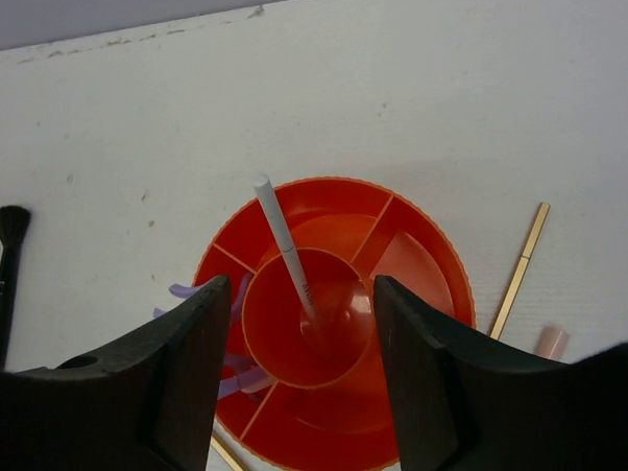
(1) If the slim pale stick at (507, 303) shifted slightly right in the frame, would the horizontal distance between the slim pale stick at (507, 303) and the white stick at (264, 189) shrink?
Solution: no
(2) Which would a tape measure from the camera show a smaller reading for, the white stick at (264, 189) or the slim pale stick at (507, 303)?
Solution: the white stick
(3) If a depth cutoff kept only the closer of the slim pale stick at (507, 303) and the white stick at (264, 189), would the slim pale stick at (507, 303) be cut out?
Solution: yes
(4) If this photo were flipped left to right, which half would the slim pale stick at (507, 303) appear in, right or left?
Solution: left
